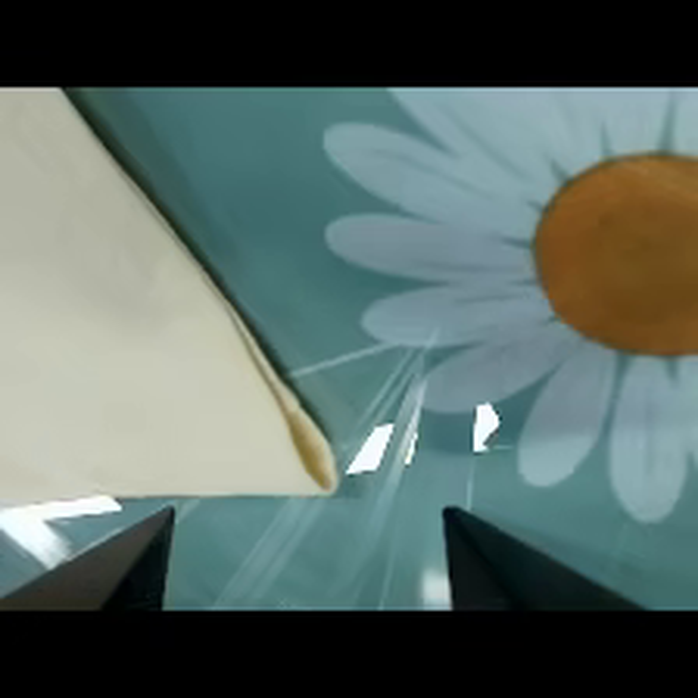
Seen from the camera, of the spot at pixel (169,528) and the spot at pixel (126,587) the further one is the spot at pixel (169,528).
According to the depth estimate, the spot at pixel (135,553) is 160 mm from the camera.
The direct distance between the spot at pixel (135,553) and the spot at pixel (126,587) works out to 9 mm.
